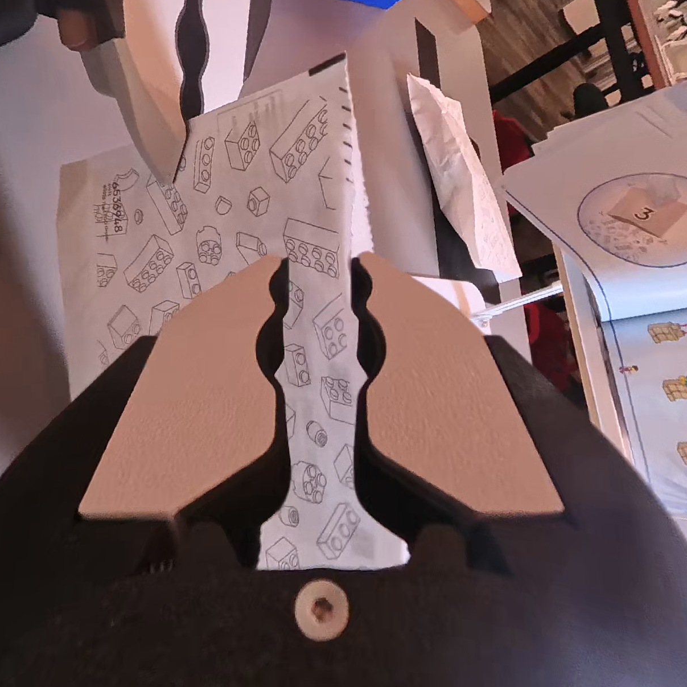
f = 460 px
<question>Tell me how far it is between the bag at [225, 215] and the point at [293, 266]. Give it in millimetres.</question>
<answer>38 mm.</answer>
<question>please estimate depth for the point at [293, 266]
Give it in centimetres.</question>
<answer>15.6 cm.</answer>
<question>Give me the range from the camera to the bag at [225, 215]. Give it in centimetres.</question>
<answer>16.9 cm.</answer>
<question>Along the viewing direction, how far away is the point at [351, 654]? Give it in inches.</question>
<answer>2.0 in.</answer>
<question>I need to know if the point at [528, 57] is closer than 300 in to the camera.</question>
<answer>Yes.</answer>
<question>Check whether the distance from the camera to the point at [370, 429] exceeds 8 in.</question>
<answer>No.</answer>
